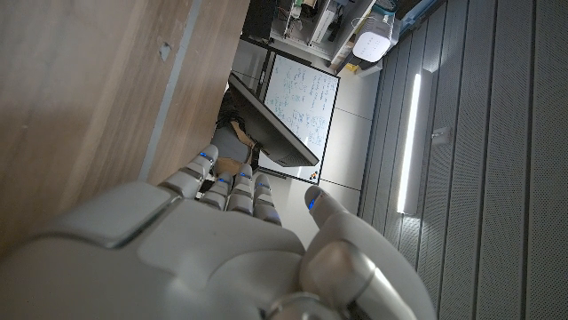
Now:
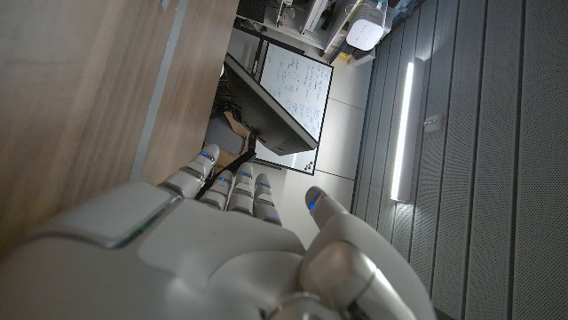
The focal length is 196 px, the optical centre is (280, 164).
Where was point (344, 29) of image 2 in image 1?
[351, 41]
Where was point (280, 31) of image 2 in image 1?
[288, 43]
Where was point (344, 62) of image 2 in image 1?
[351, 73]
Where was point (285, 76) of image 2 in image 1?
[291, 87]
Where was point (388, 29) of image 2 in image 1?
[395, 41]
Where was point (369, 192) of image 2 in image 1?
[375, 203]
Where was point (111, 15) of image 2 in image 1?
[112, 81]
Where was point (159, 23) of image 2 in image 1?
[158, 72]
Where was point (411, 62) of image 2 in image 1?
[418, 74]
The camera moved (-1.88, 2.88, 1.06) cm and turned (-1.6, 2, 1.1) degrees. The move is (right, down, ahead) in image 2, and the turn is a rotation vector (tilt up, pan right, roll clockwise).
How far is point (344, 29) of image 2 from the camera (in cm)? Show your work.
Same point in image 1: (351, 41)
Lens distortion: small, but non-square pixels can throw off triangulation
Depth by eye ≈ 209.6 cm
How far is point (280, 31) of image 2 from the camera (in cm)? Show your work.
Same point in image 1: (288, 43)
Lens distortion: small, but non-square pixels can throw off triangulation
Depth by eye ≈ 220.0 cm
